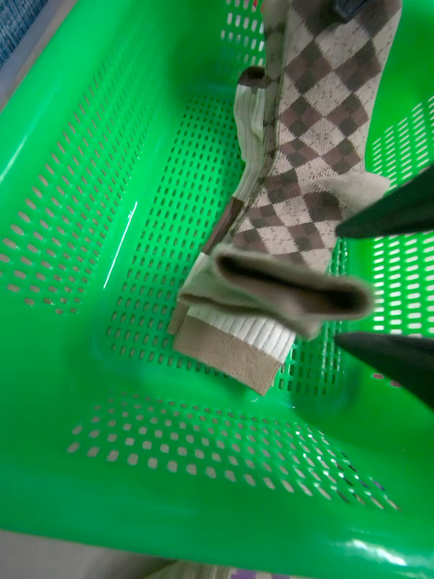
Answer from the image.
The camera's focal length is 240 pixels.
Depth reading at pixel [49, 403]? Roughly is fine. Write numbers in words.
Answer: four inches
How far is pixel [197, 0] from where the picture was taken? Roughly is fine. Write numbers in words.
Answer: eight inches
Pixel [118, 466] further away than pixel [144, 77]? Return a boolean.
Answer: false
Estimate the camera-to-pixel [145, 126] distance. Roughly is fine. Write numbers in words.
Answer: eight inches
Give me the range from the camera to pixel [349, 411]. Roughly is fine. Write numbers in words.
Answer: seven inches
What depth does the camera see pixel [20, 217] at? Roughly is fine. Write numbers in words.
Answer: four inches
